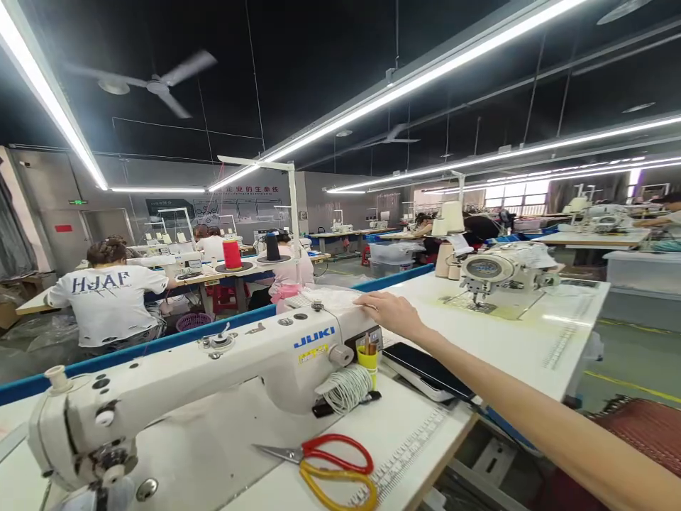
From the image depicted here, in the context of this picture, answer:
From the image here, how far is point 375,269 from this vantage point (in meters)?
4.09

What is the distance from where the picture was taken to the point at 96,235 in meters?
4.37

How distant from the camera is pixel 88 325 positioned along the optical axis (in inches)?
26.86

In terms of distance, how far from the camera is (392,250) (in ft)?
12.35

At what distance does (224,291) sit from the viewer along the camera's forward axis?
2.52 meters

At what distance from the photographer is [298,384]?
381 mm

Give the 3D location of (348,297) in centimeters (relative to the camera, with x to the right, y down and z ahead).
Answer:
(1.0, 12.1, 51.6)

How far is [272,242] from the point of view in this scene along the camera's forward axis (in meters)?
0.64

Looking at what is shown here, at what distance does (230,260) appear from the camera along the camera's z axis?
1.792 feet

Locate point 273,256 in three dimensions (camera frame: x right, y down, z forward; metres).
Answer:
(-0.202, 0.003, 0.650)

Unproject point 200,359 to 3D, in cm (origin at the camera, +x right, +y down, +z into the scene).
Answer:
(-18.3, 18.8, 25.9)

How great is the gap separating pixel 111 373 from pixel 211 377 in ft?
0.41

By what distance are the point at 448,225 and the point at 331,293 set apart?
1.08 m

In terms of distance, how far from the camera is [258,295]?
6.031ft
